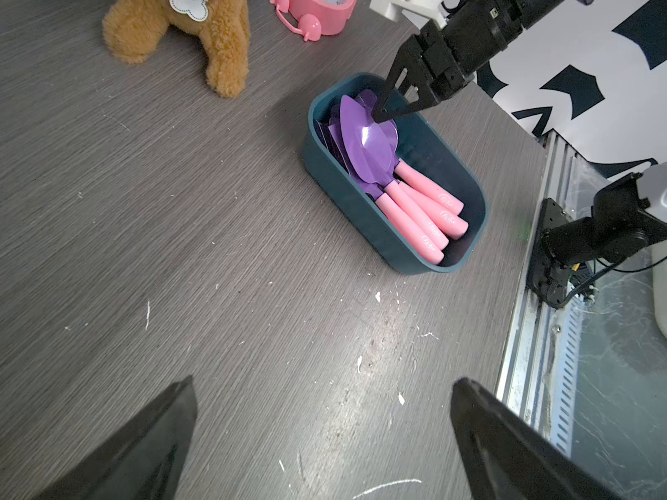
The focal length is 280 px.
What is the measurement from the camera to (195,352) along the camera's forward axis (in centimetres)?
24.8

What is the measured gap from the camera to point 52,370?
0.206 m

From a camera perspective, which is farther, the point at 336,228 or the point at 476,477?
the point at 336,228

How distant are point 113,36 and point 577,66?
0.773m

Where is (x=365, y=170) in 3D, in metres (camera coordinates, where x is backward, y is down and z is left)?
(-0.344, -0.092, -0.039)

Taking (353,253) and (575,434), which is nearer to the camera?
(353,253)

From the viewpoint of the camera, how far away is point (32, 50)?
0.871ft

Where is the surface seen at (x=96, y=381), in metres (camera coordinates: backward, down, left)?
(-0.215, 0.098, 0.190)

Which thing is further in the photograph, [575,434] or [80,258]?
[575,434]

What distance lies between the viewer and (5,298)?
206 mm

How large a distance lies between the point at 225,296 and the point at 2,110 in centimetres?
26.4

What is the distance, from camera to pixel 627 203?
0.383 metres

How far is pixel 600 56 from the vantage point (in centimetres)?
53.6

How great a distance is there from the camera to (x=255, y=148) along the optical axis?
0.335 metres

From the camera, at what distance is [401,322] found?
0.344 meters

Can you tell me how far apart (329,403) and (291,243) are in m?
0.160

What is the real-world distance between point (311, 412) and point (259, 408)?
0.051 metres
